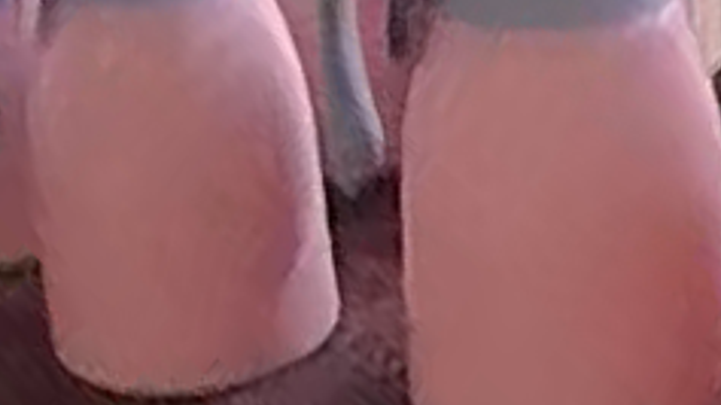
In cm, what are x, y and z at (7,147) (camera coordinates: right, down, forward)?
(-17.4, -2.7, 88.1)

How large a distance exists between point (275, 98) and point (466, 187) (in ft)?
0.401

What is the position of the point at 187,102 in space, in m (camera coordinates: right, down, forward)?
(-0.079, -0.046, 0.821)

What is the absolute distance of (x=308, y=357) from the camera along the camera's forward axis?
85.7 cm

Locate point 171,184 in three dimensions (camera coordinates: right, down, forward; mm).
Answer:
(-88, -8, 840)

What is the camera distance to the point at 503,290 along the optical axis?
76.8 centimetres

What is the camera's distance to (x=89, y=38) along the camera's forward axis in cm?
80.3

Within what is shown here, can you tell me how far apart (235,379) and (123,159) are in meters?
0.123

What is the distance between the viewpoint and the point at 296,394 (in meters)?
0.844

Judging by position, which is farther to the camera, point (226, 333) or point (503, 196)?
point (226, 333)

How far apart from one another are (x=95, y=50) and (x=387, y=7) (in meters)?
0.141

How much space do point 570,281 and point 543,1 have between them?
0.124 meters

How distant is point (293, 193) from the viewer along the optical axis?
0.854 meters

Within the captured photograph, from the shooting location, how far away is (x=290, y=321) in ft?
2.859

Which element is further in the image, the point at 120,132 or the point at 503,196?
the point at 120,132

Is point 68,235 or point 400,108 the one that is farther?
point 68,235

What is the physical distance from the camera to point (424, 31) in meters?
0.745

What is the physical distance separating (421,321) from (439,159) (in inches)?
2.99

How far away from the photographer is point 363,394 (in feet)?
2.747

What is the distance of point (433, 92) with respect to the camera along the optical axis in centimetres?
74.1

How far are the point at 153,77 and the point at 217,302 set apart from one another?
4.69 inches
